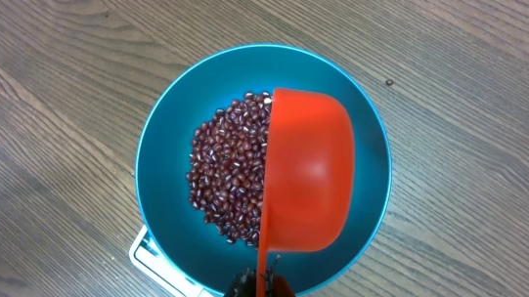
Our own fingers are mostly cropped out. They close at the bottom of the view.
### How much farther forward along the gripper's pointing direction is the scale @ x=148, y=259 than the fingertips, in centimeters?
16.4 centimeters

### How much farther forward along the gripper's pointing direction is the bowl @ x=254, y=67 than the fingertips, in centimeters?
16.9 centimeters

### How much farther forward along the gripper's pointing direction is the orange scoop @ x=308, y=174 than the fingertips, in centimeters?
1.6 centimeters

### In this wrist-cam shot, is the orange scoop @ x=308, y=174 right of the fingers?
Yep

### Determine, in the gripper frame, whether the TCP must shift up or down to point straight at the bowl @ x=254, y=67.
Up

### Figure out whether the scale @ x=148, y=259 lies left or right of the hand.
Left

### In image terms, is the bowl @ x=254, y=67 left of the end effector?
Yep

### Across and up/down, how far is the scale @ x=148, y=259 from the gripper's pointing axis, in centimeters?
Left: 11.4 centimeters, then down: 12.4 centimeters

